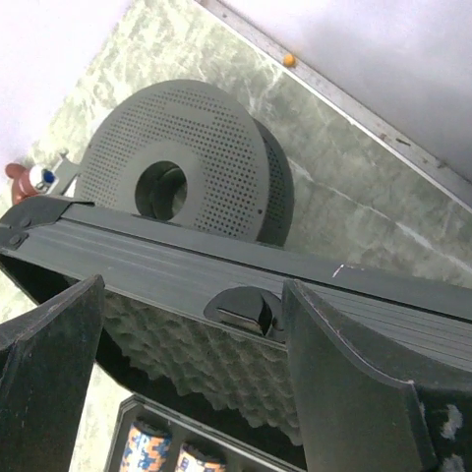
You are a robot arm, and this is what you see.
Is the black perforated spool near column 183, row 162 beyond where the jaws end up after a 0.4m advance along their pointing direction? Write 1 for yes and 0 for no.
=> 0
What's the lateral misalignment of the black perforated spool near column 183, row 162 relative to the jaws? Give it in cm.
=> The lateral shift required before the jaws line up with the black perforated spool near column 183, row 162 is 1.5cm to the left.
